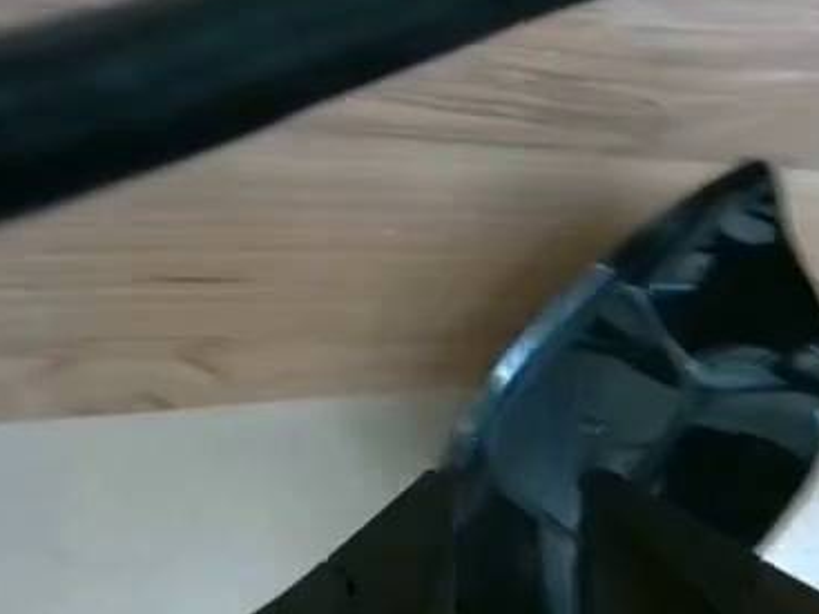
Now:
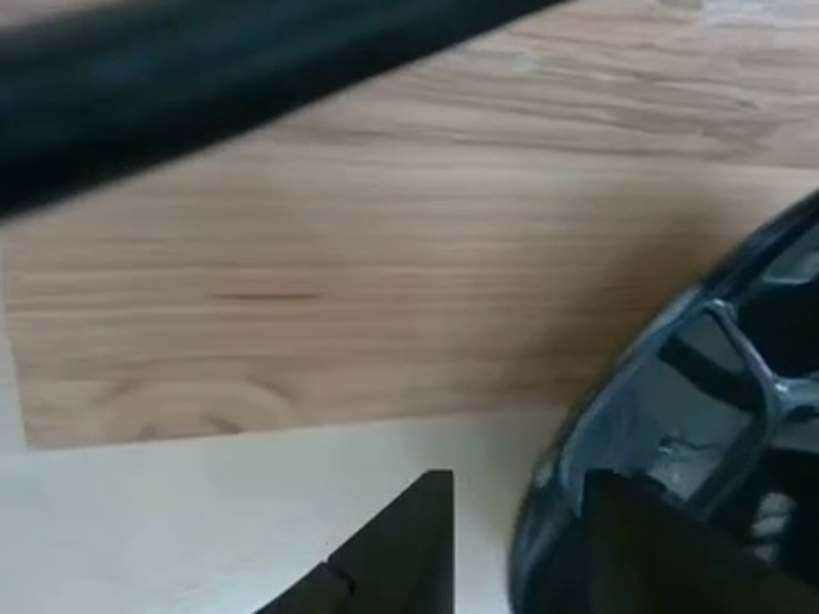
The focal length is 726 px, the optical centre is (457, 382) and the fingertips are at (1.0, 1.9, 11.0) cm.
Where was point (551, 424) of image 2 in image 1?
[473, 403]
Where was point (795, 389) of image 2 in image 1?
[703, 369]
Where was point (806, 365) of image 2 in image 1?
[712, 346]
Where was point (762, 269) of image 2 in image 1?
[665, 256]
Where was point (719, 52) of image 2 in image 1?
[623, 53]
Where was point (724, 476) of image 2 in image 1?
[642, 453]
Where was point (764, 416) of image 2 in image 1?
[677, 395]
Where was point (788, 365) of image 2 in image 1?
[698, 346]
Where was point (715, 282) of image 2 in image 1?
[624, 268]
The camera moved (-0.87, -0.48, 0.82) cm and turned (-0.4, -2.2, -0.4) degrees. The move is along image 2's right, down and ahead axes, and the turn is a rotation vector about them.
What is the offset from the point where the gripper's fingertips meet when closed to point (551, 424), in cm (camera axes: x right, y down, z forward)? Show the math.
Match in image 1: (473, 403)
Lens distortion: small
Corrected for the turn = (473, 403) rotated by (0.4, 2.2, 0.4) degrees = (501, 398)
Shift in x = 501 - 551 = -50 px
Pixels from centre = 501 - 457 = 44 px
Depth = (focal length * move right - pixels from centre * move ahead) / shift = (726 * (-0.87) - 44 * 0.82) / (-50) = (-631.62 - 36.08) / (-50) = -667.7 / (-50) = 13.4 cm
Right of the camera = (x - centre x) * depth / focal length = (551 - 457) * 13.4 / 726 = 1.7 cm
Down from the camera = (y - centre y) * depth / focal length = (424 - 382) * 13.4 / 726 = 0.8 cm
From the fingertips = (right, down, depth) - fingertips = (1.7, 0.8, 13.4) - (1.0, 1.9, 11.0) = (0.7, -1.1, 2.4) cm
Would the fingertips close on that exact spot? no
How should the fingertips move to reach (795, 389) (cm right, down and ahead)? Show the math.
Match in image 1: (703, 369)
Lens distortion: small
Corrected for the turn = (703, 369) rotated by (0.4, 2.2, 0.4) degrees = (735, 366)
Shift in x = 735 - 795 = -60 px
Pixels from centre = 735 - 457 = 278 px
Depth = (focal length * move right - pixels from centre * move ahead) / shift = (726 * (-0.87) - 278 * 0.82) / (-60) = (-631.62 - 227.96) / (-60) = -859.58 / (-60) = 14.3 cm
Right of the camera = (x - centre x) * depth / focal length = (795 - 457) * 14.3 / 726 = 6.7 cm
Down from the camera = (y - centre y) * depth / focal length = (389 - 382) * 14.3 / 726 = 0.1 cm
From the fingertips = (right, down, depth) - fingertips = (6.7, 0.1, 14.3) - (1.0, 1.9, 11.0) = (5.7, -1.8, 3.3) cm
Would the fingertips close on that exact spot? no
